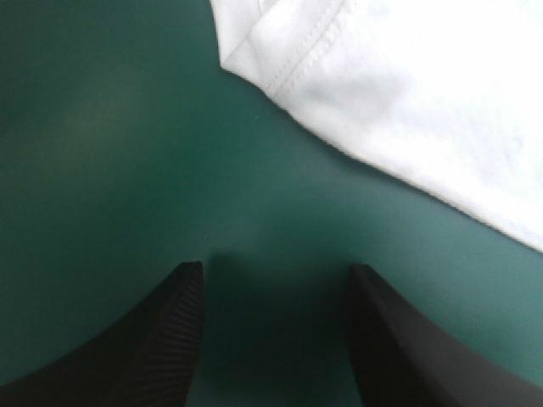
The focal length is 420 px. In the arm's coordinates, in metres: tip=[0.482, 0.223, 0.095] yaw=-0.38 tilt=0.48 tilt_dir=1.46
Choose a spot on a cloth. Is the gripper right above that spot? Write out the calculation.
Cloth: at (422, 88)
Where the gripper would land: (275, 292)
Offset right in the image ≈ 0.039 m
Offset up in the image ≈ 0.056 m
Image right, in the arm's axes = (cos(yaw), sin(yaw)) = (cos(-0.38), sin(-0.38)) = (0.929, -0.371)
Image up, in the arm's axes = (-sin(yaw), cos(yaw)) = (0.371, 0.929)
Move = offset right * image right + offset up * image up = 0.039 * (0.929, -0.371) + 0.056 * (0.371, 0.929) = (0.057, 0.038) m
Goal = tip + move = (0.482, 0.223) + (0.057, 0.038) = (0.539, 0.261) m
Distance to move = sqrt(0.057^2 + 0.038^2) = 0.069 m
Lined up (within 0.02 m)? 0.069 >= 0.02, so no
